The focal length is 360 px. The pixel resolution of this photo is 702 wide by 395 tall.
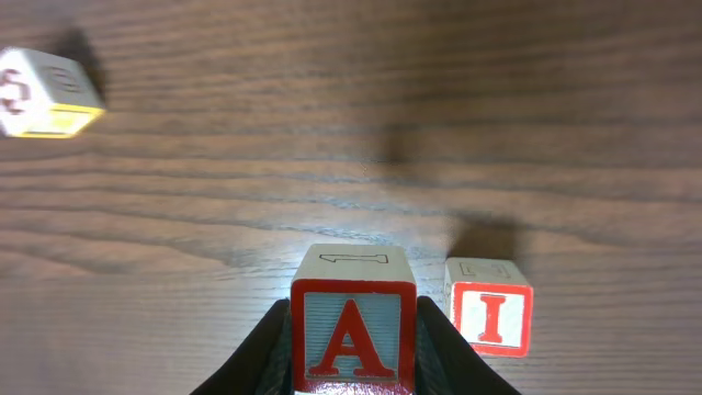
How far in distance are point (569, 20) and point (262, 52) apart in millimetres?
135

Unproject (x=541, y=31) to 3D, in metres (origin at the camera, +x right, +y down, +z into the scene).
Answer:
(0.081, -0.069, 0.148)

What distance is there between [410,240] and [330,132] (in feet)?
0.211

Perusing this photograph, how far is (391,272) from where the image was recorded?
8.8cm

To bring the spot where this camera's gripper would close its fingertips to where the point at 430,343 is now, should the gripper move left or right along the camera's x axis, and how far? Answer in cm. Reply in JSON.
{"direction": "right", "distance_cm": 1.7}

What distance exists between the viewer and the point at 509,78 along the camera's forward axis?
0.153 metres

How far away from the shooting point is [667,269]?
15.2cm

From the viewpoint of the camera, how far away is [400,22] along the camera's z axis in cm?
15.8

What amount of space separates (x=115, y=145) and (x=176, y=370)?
13.3cm

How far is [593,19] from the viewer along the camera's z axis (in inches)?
5.67

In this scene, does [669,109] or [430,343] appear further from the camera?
[669,109]

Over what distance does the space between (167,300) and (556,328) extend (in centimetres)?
20.3

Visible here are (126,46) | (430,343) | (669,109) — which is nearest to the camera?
(430,343)

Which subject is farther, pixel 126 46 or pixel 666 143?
pixel 126 46

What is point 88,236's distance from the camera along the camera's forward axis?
0.671 feet

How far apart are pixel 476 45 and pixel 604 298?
0.416 feet

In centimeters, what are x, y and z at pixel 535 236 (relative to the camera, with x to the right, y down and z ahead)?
(8.5, 1.8, 16.0)

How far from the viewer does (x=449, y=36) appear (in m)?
0.155

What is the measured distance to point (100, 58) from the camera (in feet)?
0.613

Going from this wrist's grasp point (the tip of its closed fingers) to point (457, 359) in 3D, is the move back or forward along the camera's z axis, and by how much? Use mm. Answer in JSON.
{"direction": "back", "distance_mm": 31}

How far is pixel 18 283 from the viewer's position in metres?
0.219

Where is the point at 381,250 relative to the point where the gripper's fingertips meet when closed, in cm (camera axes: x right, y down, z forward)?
(1.0, -1.8, 1.1)

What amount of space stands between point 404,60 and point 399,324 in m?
0.119

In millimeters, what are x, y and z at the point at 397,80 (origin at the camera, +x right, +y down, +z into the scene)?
(23, -52, 161)

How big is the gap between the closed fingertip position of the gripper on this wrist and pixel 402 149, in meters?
0.094

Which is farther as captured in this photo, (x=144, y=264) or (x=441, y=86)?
(x=144, y=264)

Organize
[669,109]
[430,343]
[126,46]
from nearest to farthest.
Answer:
[430,343] → [669,109] → [126,46]
